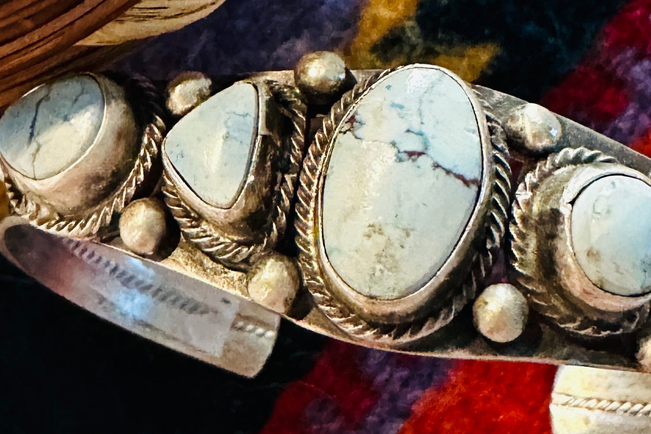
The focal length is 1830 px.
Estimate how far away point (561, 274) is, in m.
0.133
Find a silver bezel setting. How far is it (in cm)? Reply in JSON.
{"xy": [451, 269], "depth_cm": 13.2}
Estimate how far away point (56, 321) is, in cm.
17.0
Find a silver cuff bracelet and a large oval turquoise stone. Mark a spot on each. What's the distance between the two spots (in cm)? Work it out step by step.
Silver cuff bracelet: at (429, 244), depth ≈ 13.2 cm
Large oval turquoise stone: at (400, 182), depth ≈ 13.2 cm
Gap in the image plane ≈ 0.5 cm
Depth gap = 13.2 − 13.2 = 0.0 cm
Distance = √(gap in the image plane² + depth gap²) = √(0.5² + 0.0²) = 0.5 cm
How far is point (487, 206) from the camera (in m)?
0.134
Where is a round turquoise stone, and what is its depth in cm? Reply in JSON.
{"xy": [623, 235], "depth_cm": 13.0}
